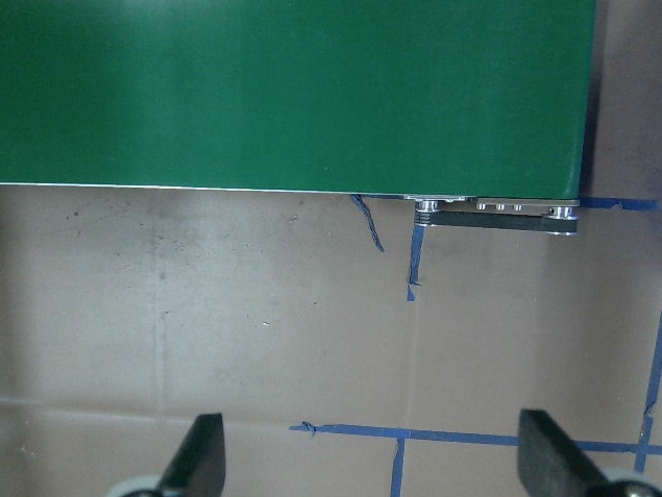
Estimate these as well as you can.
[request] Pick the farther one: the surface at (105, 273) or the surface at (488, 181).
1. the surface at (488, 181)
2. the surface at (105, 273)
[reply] 2
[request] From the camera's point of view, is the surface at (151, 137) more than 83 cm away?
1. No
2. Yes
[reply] 1
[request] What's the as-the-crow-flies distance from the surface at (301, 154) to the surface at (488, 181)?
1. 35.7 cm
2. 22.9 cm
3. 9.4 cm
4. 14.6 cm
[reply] 4
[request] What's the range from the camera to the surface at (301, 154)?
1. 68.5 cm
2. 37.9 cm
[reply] 2
